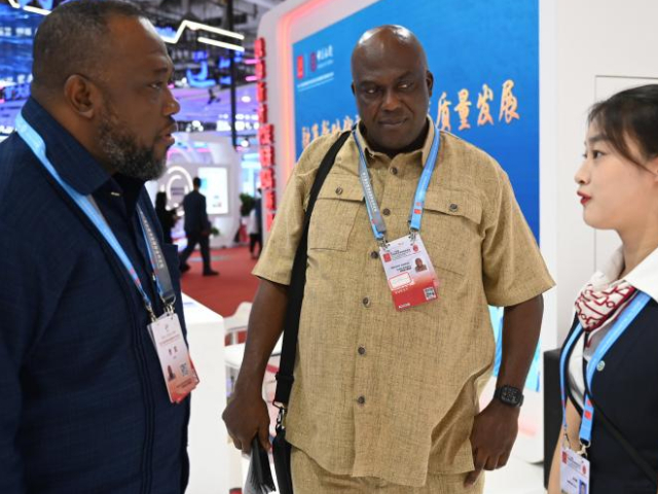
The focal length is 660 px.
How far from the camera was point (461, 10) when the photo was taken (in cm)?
400

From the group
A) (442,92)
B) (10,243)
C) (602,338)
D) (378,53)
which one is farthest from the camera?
(442,92)

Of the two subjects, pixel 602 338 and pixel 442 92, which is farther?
pixel 442 92

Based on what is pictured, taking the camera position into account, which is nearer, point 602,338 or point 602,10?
point 602,338

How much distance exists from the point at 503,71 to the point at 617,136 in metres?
2.50

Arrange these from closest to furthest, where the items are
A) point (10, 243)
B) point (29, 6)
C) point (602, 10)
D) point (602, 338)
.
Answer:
point (10, 243) → point (602, 338) → point (602, 10) → point (29, 6)

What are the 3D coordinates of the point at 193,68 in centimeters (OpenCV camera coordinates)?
(-270, -357, 1338)

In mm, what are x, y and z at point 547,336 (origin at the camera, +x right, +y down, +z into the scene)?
(1088, 443, 3260)

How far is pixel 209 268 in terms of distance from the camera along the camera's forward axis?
41.5ft

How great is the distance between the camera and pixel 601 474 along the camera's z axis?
1.25 m

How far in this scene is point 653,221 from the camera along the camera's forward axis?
128 cm

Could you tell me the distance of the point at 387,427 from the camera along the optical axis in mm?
1565

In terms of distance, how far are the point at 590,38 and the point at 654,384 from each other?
2.41m

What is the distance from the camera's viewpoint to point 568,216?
317 centimetres

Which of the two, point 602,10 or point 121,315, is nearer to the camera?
point 121,315

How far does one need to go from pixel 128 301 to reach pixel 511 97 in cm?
284

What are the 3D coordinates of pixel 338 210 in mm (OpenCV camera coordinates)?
(25, -91, 1659)

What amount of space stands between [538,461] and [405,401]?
2.21 metres

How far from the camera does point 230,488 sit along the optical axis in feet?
11.3

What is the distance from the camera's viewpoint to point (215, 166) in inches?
683

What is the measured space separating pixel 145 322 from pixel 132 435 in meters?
0.21

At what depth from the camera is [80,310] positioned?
1121mm

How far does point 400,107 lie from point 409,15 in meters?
3.16
